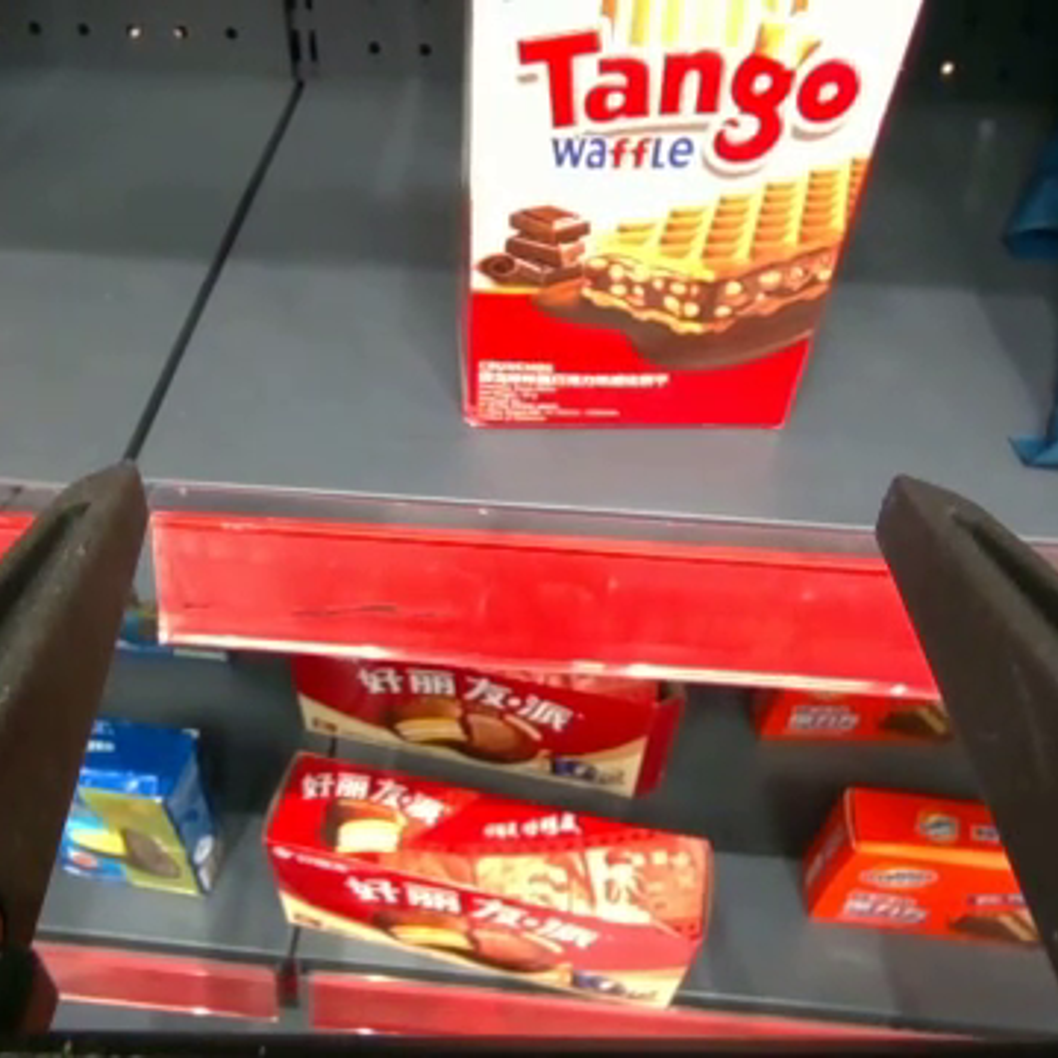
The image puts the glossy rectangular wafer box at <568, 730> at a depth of 61.9 cm.
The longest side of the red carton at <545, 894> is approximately 23.9 cm.
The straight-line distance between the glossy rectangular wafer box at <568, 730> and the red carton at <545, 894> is 13.1 cm.
